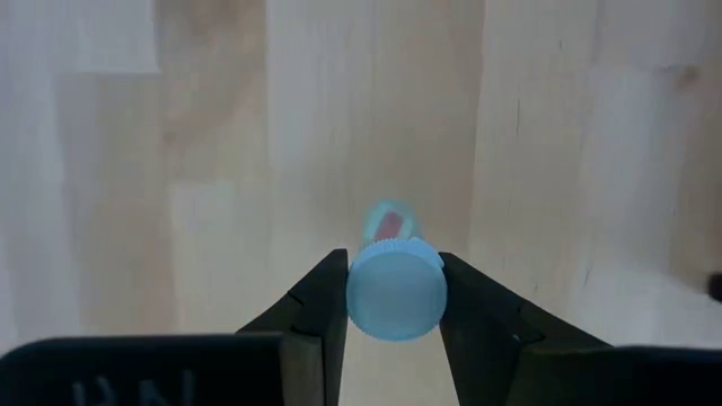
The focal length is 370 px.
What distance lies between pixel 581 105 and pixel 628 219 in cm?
5.8

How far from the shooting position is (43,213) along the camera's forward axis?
0.172 m

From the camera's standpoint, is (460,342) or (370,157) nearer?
(460,342)

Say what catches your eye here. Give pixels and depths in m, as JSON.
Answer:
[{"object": "pink bottle", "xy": [394, 283], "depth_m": 0.089}]

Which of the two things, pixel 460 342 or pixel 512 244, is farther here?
pixel 512 244

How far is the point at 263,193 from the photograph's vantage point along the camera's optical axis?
168 mm

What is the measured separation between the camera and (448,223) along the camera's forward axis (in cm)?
17.0

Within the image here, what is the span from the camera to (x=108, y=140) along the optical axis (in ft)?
0.542

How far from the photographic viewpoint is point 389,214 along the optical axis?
0.169 meters

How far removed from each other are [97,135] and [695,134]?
0.882ft

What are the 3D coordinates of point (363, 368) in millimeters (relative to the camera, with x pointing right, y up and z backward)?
(0, -81, -183)

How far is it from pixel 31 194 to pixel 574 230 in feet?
0.839

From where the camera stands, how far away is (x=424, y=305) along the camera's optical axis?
0.090 meters

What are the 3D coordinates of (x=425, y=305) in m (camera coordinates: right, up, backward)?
(0.015, -0.024, -0.090)

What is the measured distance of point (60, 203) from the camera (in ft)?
0.560

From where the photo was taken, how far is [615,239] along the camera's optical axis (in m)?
0.169
